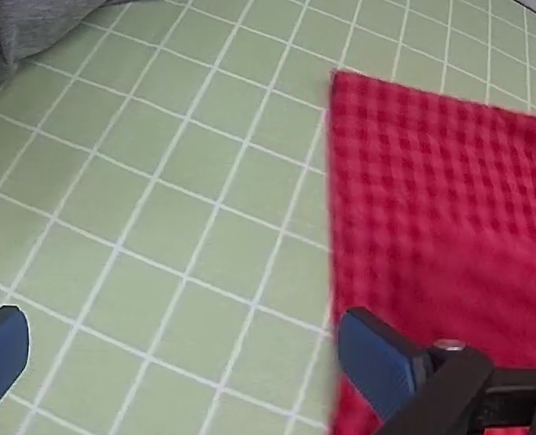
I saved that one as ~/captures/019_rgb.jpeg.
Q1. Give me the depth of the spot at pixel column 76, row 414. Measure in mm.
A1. ~253 mm

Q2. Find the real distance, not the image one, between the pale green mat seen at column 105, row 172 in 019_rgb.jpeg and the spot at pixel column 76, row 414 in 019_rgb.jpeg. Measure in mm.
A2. ~134 mm

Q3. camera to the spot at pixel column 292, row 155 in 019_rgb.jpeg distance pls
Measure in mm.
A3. ~348 mm

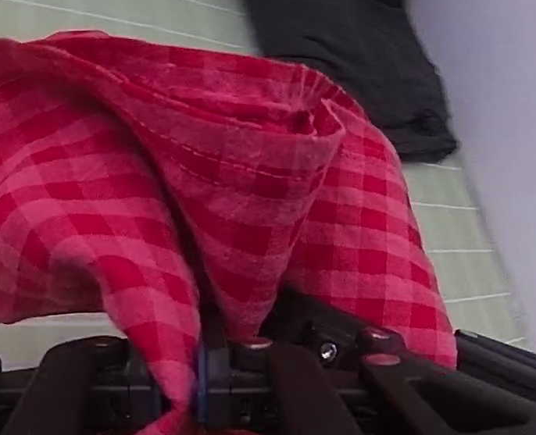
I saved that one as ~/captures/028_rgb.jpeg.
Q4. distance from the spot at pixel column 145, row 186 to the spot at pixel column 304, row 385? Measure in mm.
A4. ~56 mm

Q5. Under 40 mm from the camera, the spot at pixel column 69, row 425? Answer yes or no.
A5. No

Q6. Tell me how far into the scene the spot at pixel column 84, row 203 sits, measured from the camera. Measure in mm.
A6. ~113 mm

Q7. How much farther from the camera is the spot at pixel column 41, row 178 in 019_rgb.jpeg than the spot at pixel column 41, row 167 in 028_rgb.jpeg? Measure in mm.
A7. 190 mm

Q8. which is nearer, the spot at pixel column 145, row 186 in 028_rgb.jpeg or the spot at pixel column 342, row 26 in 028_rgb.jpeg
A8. The spot at pixel column 145, row 186 in 028_rgb.jpeg

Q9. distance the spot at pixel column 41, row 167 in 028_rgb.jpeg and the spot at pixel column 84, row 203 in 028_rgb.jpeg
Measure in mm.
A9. ~13 mm

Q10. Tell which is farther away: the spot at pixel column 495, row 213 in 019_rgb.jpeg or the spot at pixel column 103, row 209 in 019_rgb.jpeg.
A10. The spot at pixel column 495, row 213 in 019_rgb.jpeg

